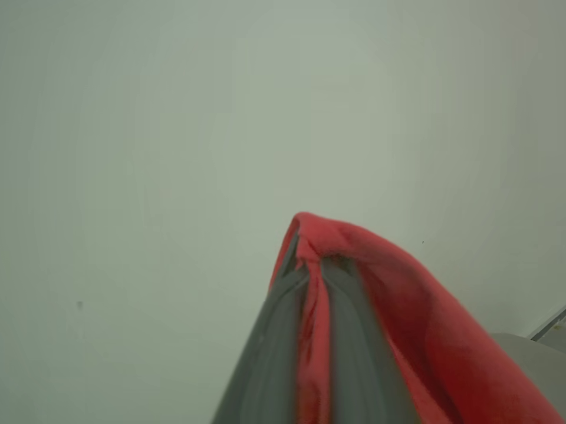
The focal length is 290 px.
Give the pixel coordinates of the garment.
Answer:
(406, 307)

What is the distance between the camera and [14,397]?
345 millimetres

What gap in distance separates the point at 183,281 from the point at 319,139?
0.32 meters

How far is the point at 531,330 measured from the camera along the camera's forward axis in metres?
0.83

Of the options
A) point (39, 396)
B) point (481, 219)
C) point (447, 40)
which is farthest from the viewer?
point (481, 219)

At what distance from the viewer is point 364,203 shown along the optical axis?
548mm

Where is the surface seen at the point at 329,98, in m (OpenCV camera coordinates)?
(0.081, -0.198, 0.495)

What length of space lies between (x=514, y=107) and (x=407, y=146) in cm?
42.6

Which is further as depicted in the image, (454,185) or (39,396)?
(454,185)

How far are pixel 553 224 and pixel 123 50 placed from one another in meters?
1.20

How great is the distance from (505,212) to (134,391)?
911mm

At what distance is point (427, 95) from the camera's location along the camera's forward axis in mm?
585

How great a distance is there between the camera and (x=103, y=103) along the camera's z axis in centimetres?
37.4

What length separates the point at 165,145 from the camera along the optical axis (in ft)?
1.33

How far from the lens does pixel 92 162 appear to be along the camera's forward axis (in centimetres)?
37.3

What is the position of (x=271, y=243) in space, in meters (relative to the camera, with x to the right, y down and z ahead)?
(-0.018, 0.053, 0.475)

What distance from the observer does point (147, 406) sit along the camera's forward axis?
1.333ft

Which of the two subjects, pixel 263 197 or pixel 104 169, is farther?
pixel 263 197
